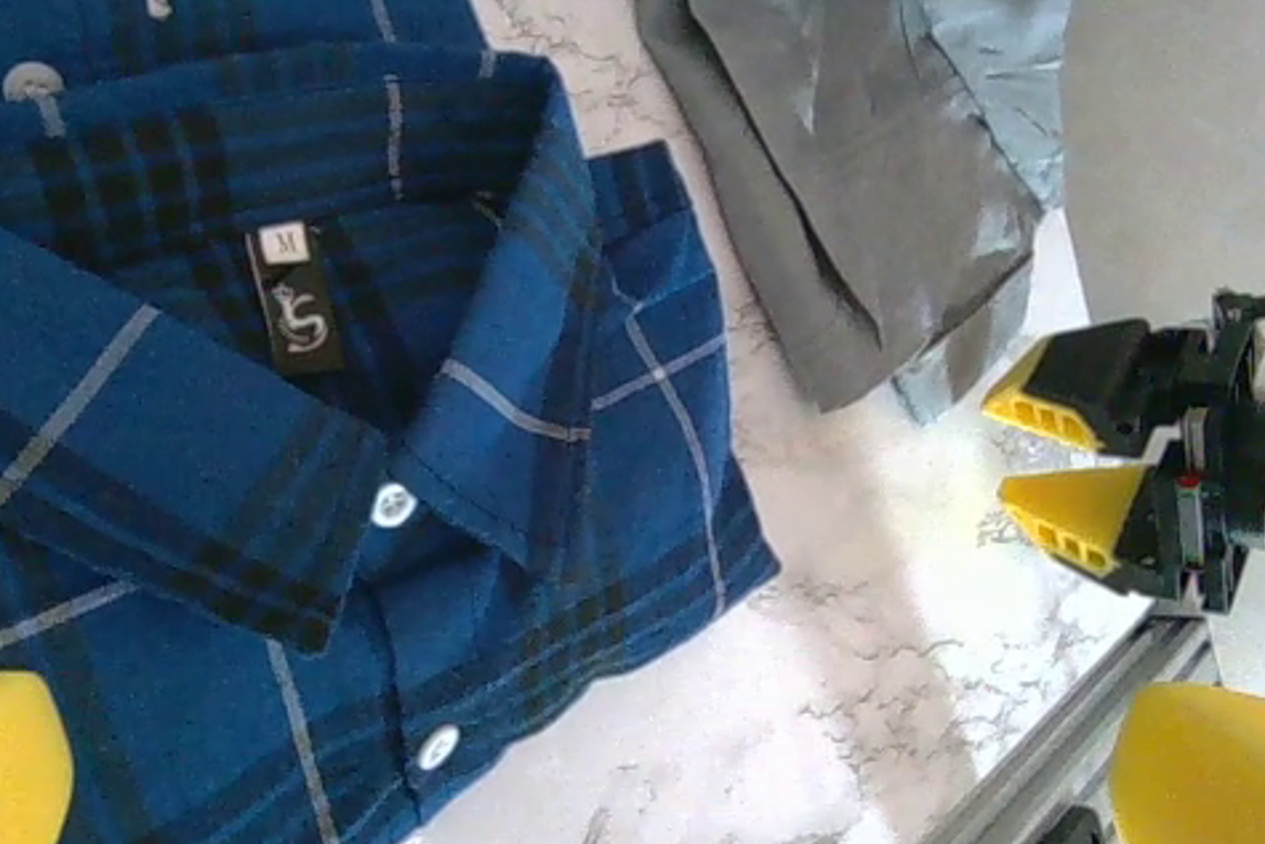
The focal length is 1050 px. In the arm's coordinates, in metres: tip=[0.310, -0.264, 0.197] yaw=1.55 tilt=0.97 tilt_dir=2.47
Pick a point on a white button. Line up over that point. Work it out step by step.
White button: pixel (448, 736)
Going straight down, the gripper lands at: (116, 672)
Error right in the image ~ 0.080 m
Error up in the image ~ -0.016 m
Image right, in the arm's axes = (cos(yaw), sin(yaw)) = (cos(1.55), sin(1.55)) = (0.021, 1.000)
Image up, in the arm's axes = (-sin(yaw), cos(yaw)) = (-1.000, 0.021)
Move = error right * image right + error up * image up = 0.080 * (0.021, 1.000) + (-0.016) * (-1.000, 0.021) = (0.018, 0.080) m
New position = tip + move = (0.310, -0.264) + (0.018, 0.080) = (0.328, -0.184) m
Length of the move = sqrt(0.018**2 + 0.080**2) = 0.082 m
Lined up before the move (within 0.02 m)? 0.082 >= 0.02, so no
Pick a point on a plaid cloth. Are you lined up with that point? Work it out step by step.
Plaid cloth: pixel (22, 448)
Going straight down, the gripper lands at: (116, 672)
Error right in the image ~ -0.020 m
Error up in the image ~ 0.041 m
Image right, in the arm's axes = (cos(yaw), sin(yaw)) = (cos(1.55), sin(1.55)) = (0.021, 1.000)
Image up, in the arm's axes = (-sin(yaw), cos(yaw)) = (-1.000, 0.021)
Move = error right * image right + error up * image up = -0.020 * (0.021, 1.000) + 0.041 * (-1.000, 0.021) = (-0.041, -0.019) m
New position = tip + move = (0.310, -0.264) + (-0.041, -0.019) = (0.269, -0.283) m
Length of the move = sqrt((-0.041)**2 + (-0.019)**2) = 0.045 m
Lined up (within 0.02 m)? 0.045 >= 0.02, so no
